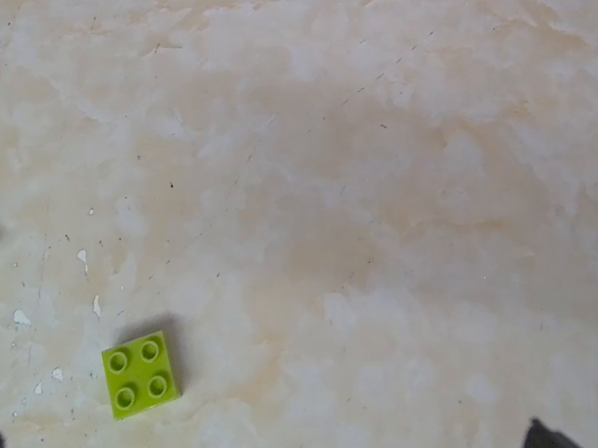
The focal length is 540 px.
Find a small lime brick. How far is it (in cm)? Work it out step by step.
Position in the image: (139, 370)
Edges: (107, 384), (172, 367)
Apparent size = √((172 - 107)² + (384 - 367)²) = 67 px
Actual size ≈ 3.2 cm
Depth = focal length · actual size / apparent size = 540 · 3.2 / 67 = 25.8 cm
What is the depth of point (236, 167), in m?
0.324
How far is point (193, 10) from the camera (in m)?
0.360
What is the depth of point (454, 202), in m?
0.319
